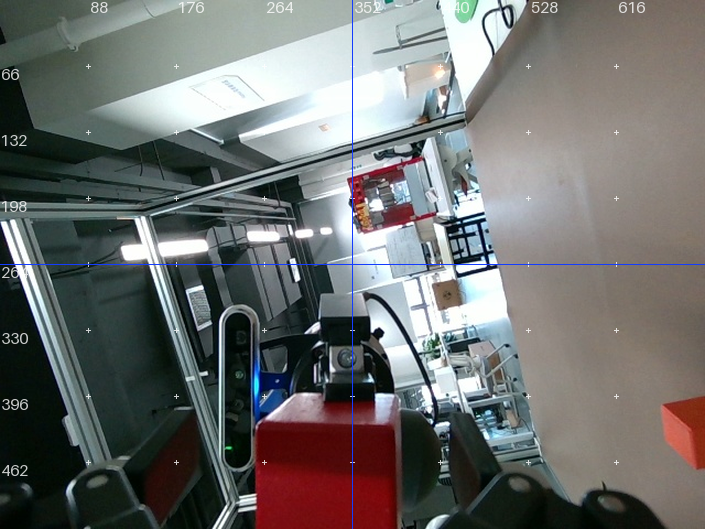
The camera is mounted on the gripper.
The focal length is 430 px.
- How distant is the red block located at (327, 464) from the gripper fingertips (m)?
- 0.019 m
